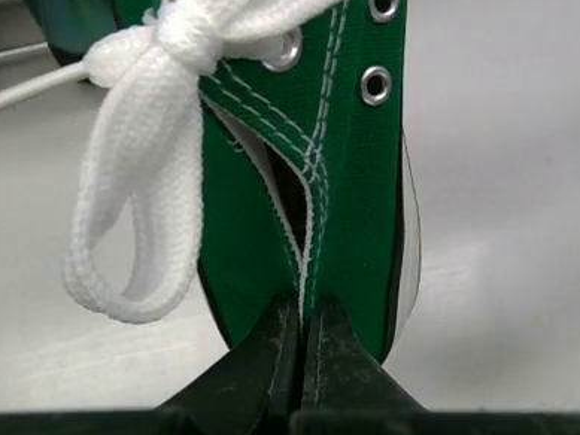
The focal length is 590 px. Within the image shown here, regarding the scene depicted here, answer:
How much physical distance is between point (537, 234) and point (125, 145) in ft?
1.540

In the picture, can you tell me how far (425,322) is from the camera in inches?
18.71

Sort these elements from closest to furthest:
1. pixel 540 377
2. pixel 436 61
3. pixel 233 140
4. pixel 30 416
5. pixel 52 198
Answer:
pixel 30 416
pixel 233 140
pixel 540 377
pixel 52 198
pixel 436 61

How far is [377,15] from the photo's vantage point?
0.381ft

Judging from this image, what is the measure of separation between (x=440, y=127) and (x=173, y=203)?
45.6cm

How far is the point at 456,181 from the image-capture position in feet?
1.685

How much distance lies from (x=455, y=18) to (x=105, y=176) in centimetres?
53.4

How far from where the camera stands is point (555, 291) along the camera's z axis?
1.593ft

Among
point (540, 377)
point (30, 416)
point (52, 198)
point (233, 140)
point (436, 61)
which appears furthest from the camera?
point (436, 61)

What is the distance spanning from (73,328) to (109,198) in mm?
399

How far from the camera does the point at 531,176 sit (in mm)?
517

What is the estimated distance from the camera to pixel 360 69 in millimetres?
121

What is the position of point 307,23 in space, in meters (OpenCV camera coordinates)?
(0.004, -0.037, 0.112)

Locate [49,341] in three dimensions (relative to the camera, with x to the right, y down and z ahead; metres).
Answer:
(-0.187, 0.098, 0.465)

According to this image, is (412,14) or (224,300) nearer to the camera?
(224,300)

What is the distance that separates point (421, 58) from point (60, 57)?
31.5 cm

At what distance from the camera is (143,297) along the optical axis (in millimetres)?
112

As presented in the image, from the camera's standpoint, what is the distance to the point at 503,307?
0.481 metres

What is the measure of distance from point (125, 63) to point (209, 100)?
0.020 m

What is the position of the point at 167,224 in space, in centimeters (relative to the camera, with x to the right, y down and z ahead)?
(-2.3, 0.1, 11.0)

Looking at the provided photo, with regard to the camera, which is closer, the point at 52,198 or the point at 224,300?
the point at 224,300

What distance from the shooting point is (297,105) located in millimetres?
118

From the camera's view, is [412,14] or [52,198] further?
[412,14]
